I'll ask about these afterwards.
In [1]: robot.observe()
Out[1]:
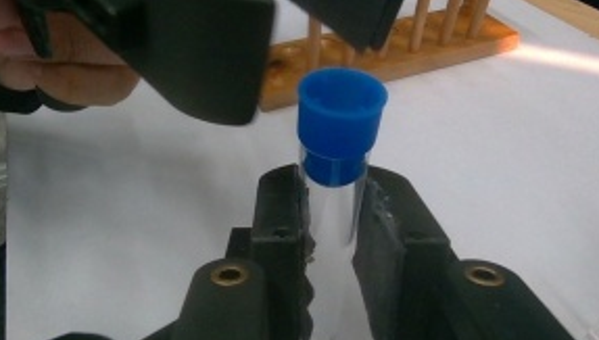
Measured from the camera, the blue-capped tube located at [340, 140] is 6.9 cm away.
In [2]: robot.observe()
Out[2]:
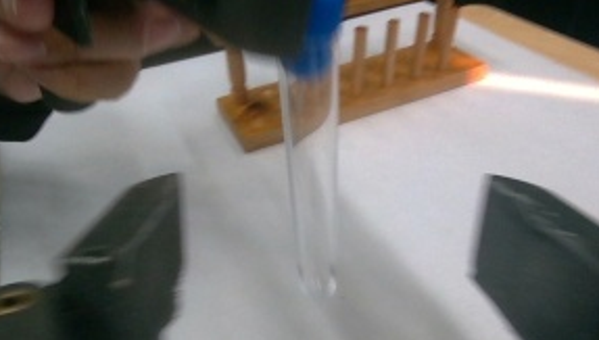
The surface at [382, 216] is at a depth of 29.6 cm.
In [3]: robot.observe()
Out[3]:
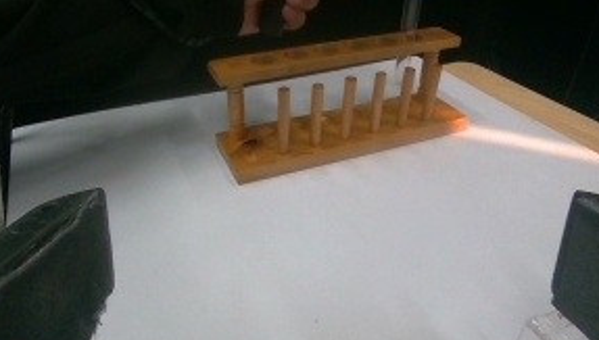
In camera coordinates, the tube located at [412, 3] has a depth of 40.9 cm.
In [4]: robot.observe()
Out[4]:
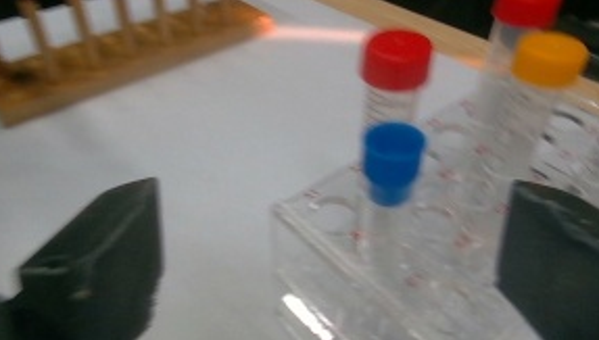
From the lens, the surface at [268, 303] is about 21.2 cm away.
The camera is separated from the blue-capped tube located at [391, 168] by 11.5 cm.
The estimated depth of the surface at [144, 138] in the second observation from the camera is 37.4 cm.
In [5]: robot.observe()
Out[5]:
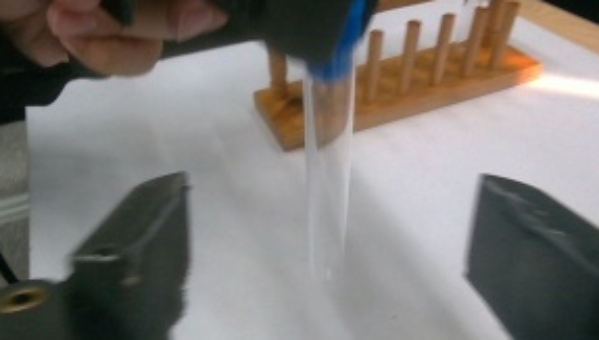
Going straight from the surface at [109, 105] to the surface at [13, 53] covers 18.1 cm.
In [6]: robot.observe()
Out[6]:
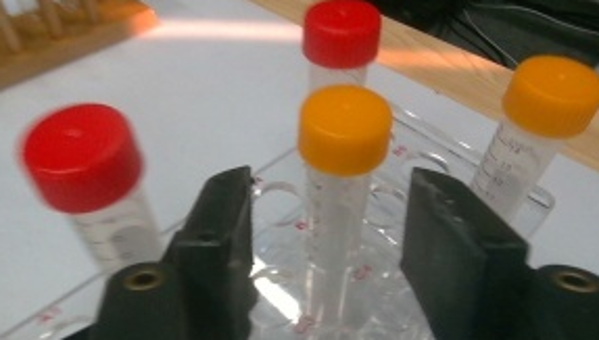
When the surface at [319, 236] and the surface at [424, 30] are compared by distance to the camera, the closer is the surface at [319, 236].
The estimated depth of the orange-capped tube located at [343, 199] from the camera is 11.0 cm.
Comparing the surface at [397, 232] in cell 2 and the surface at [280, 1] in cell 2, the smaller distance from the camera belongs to the surface at [280, 1] in cell 2.
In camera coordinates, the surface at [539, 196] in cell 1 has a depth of 28.0 cm.
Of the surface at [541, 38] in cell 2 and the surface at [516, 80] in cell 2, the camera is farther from the surface at [541, 38] in cell 2.
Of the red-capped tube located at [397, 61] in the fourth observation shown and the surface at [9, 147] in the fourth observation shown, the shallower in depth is the red-capped tube located at [397, 61] in the fourth observation shown.
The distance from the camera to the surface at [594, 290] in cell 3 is 8.2 cm.
